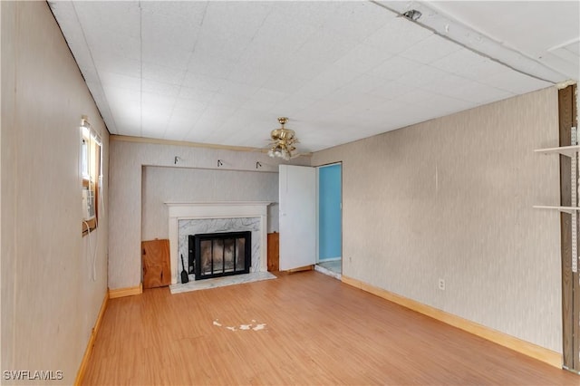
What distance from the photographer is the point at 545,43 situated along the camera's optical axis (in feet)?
5.39

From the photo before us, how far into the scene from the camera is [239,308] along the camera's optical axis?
11.3 ft

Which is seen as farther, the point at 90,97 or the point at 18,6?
the point at 90,97

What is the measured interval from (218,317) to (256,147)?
2.77m

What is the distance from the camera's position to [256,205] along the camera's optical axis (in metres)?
5.14

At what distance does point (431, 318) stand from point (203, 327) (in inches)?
99.2

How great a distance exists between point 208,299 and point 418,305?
267cm

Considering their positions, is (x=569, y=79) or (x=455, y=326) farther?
(x=455, y=326)

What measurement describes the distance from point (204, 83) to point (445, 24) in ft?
5.44

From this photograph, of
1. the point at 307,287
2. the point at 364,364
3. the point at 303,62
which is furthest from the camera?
the point at 307,287

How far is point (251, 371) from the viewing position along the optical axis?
2182mm

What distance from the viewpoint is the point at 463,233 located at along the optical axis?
2.86 metres

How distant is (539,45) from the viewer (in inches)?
65.8

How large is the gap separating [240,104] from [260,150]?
237 cm

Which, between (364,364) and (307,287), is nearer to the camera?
(364,364)

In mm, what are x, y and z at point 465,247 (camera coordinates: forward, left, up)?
(2840, -1798, -562)

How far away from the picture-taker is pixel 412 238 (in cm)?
339

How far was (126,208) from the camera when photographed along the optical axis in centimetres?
393

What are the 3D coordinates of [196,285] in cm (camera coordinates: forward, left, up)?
(430, 146, -144)

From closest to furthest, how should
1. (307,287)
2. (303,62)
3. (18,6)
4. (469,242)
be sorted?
(18,6)
(303,62)
(469,242)
(307,287)

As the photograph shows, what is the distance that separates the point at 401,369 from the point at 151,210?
12.9 ft

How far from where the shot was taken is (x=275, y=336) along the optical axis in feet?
8.95

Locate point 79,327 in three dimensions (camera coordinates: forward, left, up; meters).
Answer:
(2.03, 1.55, -0.99)
